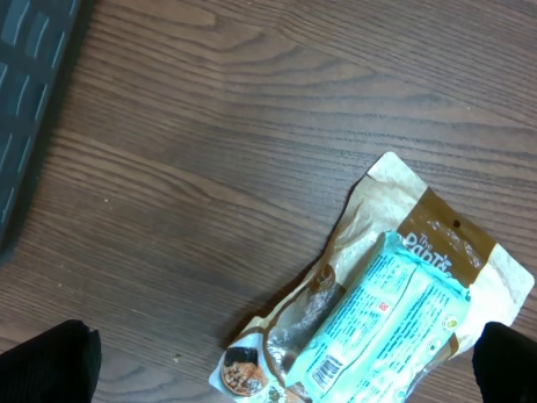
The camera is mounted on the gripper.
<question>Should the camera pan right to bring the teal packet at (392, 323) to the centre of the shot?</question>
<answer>Yes.</answer>
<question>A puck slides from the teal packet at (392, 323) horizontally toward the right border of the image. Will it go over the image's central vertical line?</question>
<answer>No.</answer>
